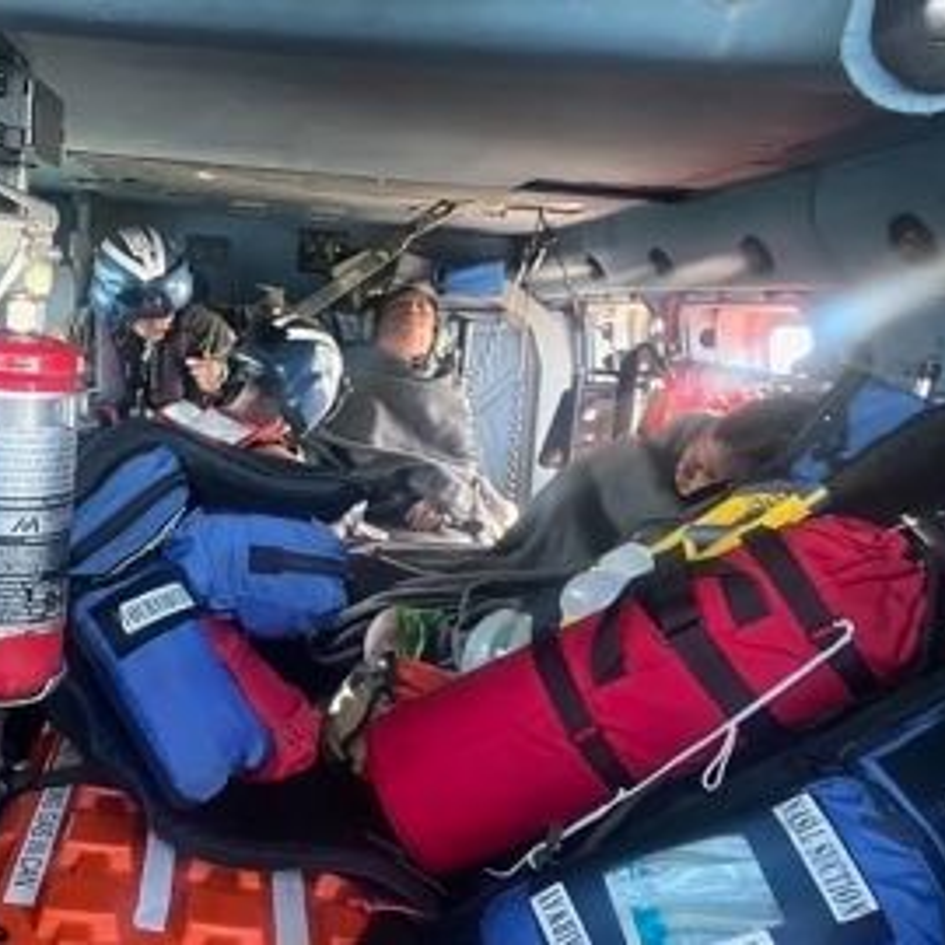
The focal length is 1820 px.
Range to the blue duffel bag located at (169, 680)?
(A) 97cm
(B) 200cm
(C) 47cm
B
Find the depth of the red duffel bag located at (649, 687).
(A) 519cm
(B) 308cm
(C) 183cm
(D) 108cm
C
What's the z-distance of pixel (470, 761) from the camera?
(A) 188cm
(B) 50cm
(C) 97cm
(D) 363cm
A
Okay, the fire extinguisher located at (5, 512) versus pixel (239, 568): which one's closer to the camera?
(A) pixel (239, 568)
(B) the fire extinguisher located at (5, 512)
B
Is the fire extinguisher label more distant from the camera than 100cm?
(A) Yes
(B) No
A
